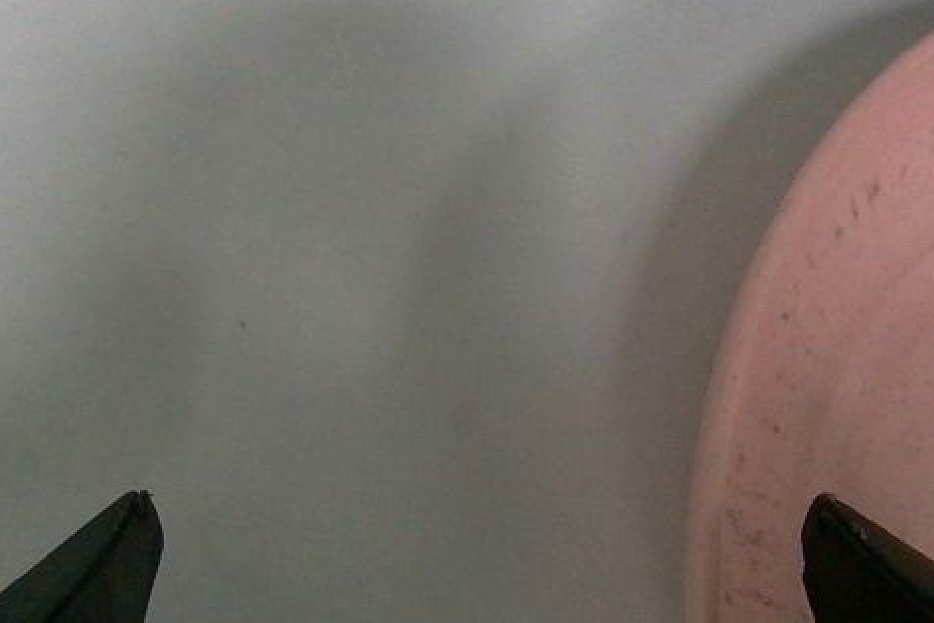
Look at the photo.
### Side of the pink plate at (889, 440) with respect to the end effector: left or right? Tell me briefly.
For the pink plate at (889, 440), it's right.

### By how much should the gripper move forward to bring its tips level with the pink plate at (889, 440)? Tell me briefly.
Close to 2 centimeters.

